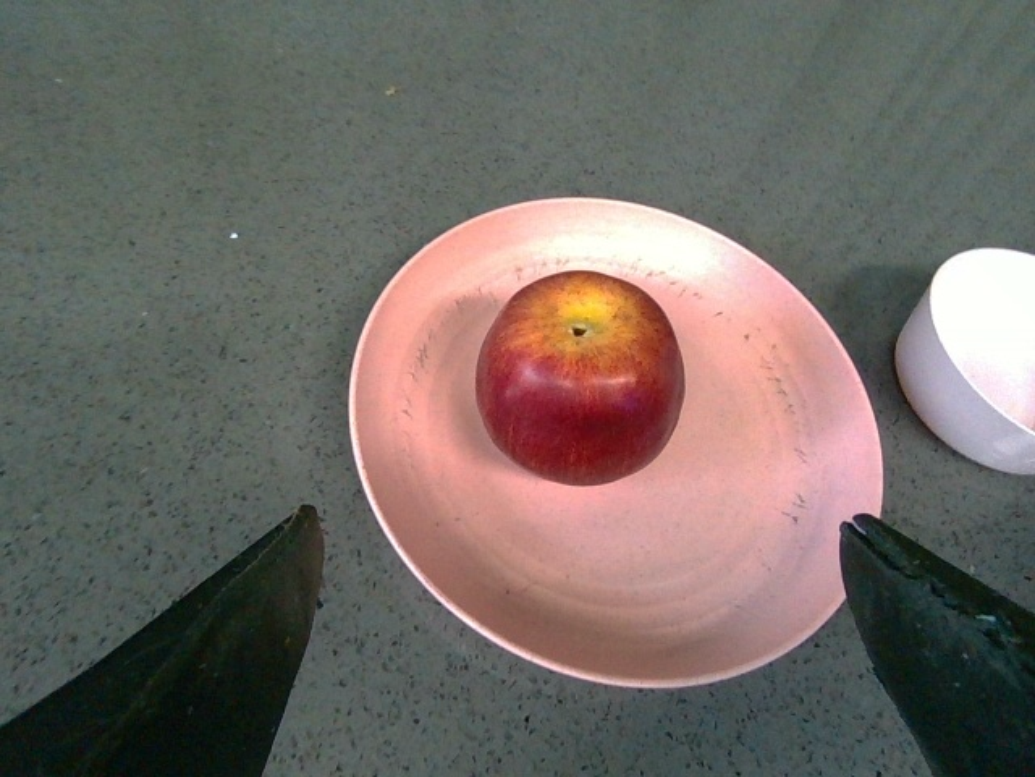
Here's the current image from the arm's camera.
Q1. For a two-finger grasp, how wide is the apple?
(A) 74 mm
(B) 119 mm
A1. A

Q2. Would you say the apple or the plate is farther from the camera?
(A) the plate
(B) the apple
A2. A

